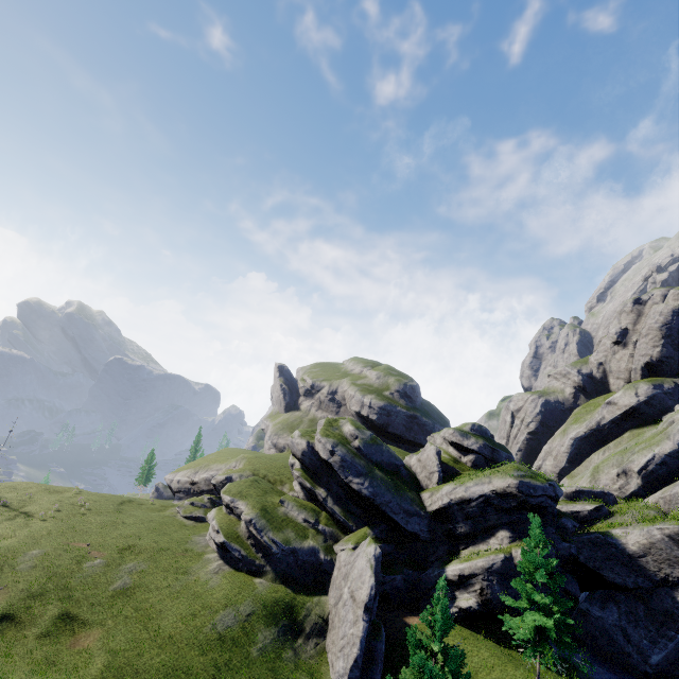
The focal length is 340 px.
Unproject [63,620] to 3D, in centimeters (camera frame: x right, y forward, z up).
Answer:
(-1899, 2333, -1928)

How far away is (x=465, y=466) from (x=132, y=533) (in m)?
36.8

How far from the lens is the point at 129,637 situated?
23.4 metres

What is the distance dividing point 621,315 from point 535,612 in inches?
2699

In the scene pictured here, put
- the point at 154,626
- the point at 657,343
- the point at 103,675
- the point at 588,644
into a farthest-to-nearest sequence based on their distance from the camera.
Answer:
the point at 657,343 > the point at 588,644 > the point at 154,626 > the point at 103,675

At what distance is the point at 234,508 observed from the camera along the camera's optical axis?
36.2m

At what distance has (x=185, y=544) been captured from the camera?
34.6 meters

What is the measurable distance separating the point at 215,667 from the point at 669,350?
7822cm

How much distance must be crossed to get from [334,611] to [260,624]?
604cm

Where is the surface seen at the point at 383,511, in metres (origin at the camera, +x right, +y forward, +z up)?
(4.35, 33.53, -17.03)

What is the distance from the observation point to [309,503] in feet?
123

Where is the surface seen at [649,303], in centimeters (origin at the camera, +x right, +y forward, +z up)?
(6164, 6744, 706)

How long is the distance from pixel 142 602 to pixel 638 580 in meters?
39.5

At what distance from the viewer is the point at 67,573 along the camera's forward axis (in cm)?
2706

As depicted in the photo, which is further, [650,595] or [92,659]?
[650,595]

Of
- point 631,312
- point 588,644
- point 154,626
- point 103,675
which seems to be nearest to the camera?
point 103,675

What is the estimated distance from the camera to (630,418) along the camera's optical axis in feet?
181

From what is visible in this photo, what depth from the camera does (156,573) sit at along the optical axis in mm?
29734

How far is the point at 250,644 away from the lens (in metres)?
25.0

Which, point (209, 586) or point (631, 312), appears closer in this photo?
point (209, 586)

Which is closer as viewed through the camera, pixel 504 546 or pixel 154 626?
pixel 154 626

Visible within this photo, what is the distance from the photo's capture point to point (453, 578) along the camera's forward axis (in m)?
29.5

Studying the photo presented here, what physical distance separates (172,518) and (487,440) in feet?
130
